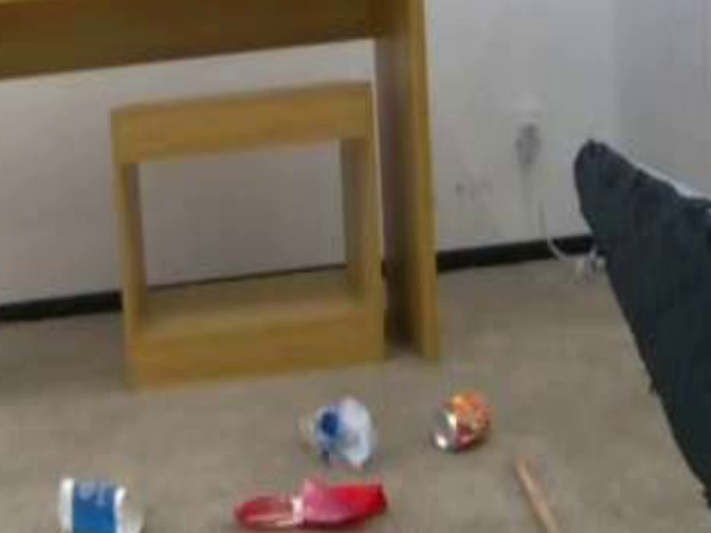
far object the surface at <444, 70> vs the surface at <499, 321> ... The surface at <444, 70>.
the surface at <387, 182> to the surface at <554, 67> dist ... 0.78 m.
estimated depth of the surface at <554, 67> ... 2.35 m.
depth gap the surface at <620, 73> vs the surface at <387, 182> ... 0.54 m.
